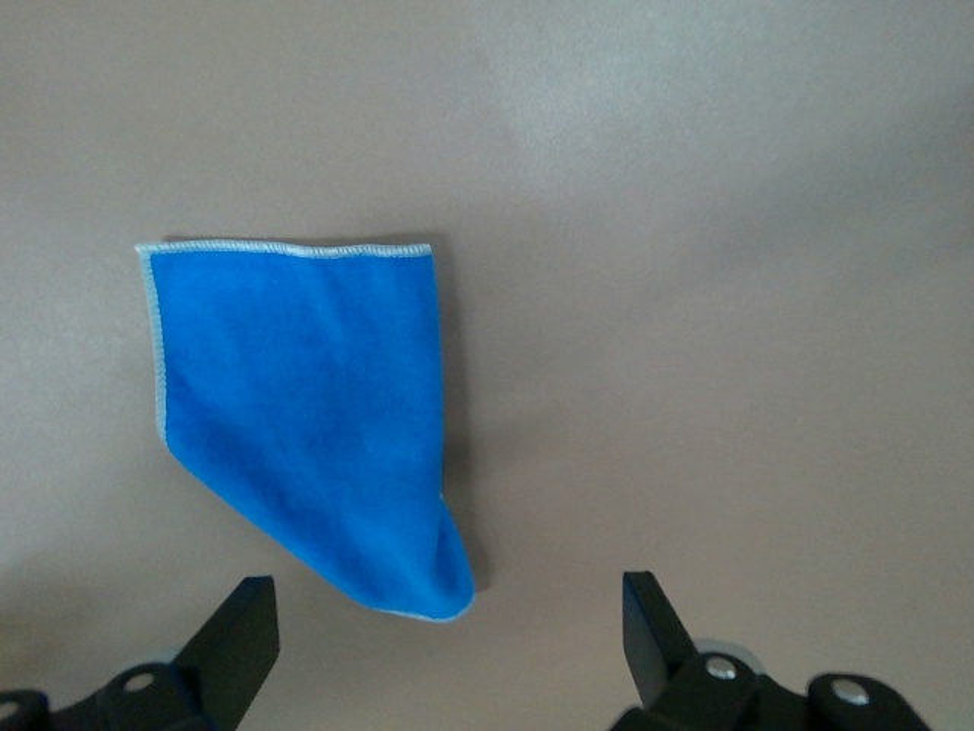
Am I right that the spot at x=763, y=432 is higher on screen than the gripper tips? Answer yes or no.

Yes

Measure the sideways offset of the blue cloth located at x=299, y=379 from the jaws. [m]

0.104 left

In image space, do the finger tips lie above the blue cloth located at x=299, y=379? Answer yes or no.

No

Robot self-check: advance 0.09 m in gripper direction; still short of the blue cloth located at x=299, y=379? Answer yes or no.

Yes

